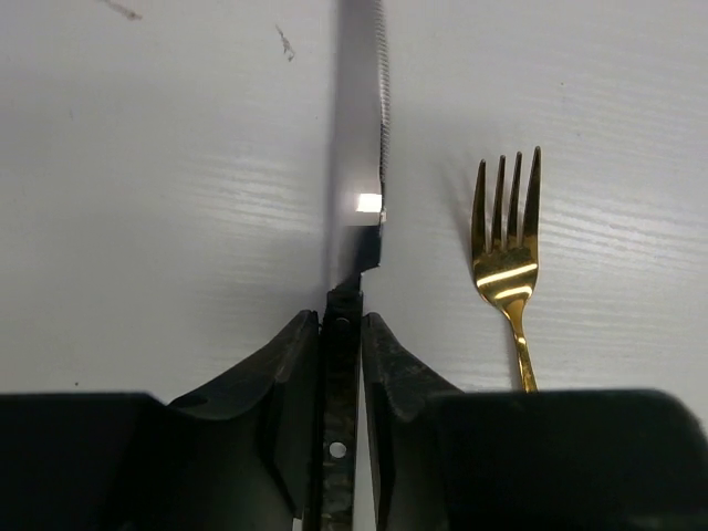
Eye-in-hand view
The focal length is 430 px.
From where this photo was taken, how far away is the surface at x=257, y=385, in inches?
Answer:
Its depth is about 3.3in.
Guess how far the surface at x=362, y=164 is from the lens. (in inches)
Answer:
Looks like 5.7in.
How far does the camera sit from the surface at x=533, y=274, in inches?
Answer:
5.8in or so.
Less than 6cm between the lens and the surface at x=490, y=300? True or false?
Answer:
False
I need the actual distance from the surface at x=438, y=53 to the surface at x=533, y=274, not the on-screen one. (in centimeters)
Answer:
Looks like 8.0cm.
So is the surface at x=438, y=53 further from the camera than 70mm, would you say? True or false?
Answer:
True
